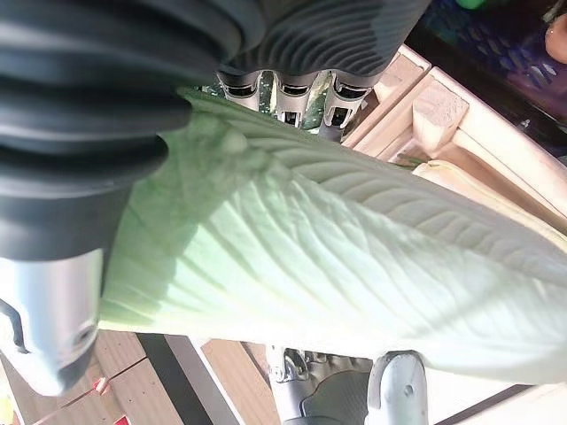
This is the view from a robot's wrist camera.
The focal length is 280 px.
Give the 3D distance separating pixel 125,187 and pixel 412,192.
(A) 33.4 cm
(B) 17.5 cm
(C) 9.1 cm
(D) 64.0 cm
(C)
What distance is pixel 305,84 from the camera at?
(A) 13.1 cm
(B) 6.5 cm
(A)
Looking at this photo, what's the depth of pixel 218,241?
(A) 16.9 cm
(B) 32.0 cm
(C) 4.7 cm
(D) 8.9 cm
(D)
